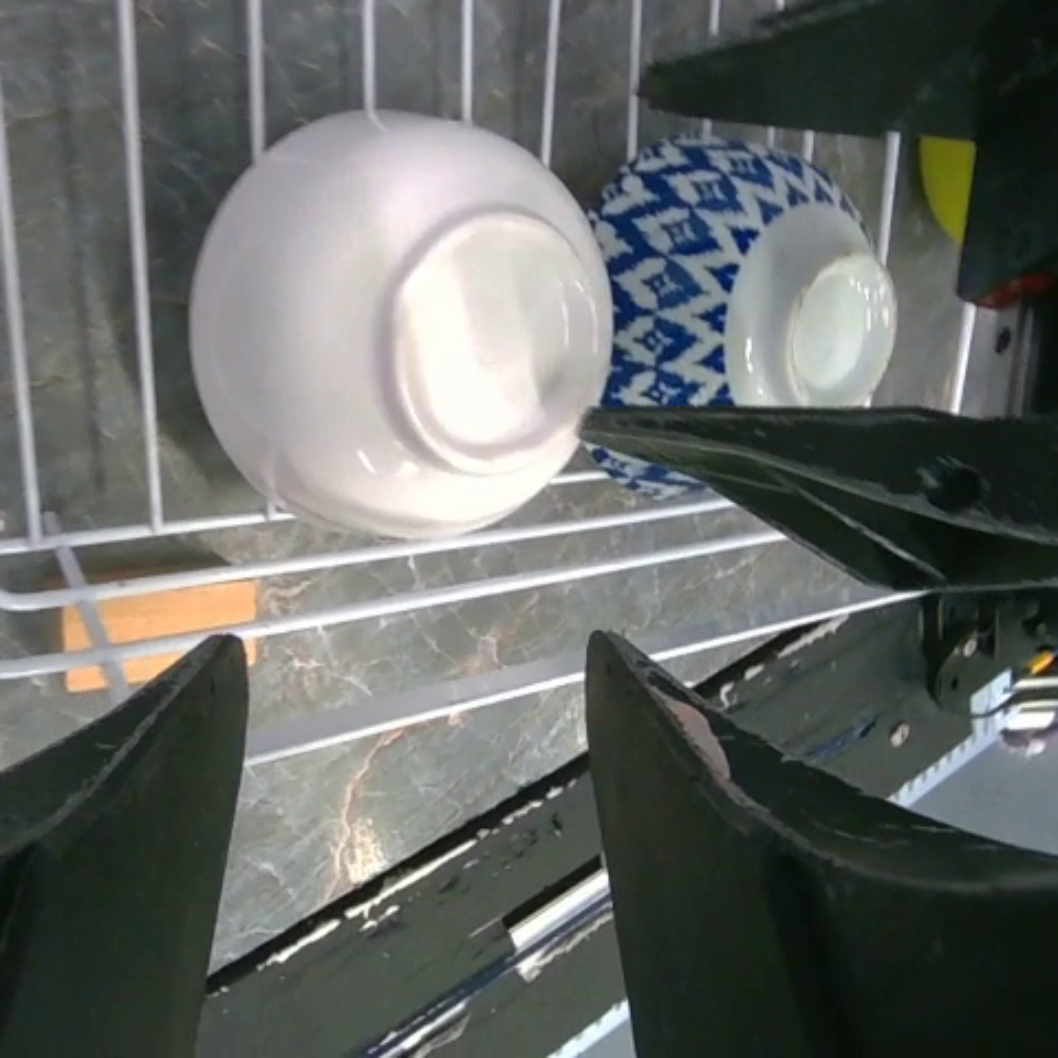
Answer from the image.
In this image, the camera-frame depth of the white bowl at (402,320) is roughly 0.20 meters.
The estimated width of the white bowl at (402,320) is 0.10 meters.
